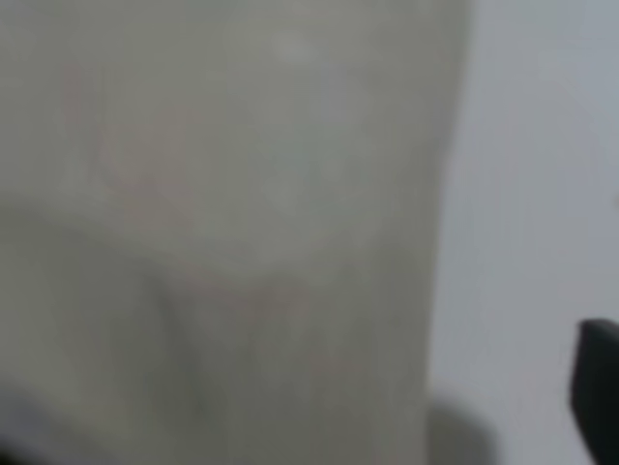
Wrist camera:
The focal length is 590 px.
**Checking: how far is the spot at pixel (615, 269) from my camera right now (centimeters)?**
Depth: 11.6 cm.

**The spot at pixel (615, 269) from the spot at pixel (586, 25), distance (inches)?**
It's about 3.9 in.

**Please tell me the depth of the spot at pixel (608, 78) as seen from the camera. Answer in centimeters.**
Depth: 16.1 cm.

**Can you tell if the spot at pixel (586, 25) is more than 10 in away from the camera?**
No.

